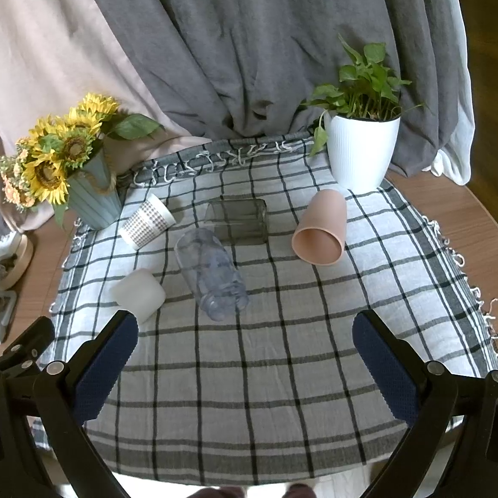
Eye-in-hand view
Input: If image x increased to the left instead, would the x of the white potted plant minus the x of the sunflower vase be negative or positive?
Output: negative
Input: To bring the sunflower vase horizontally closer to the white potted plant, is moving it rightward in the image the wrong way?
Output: no
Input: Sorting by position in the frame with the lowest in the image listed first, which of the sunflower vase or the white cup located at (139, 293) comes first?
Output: the white cup
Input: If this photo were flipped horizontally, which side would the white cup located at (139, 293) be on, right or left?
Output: right
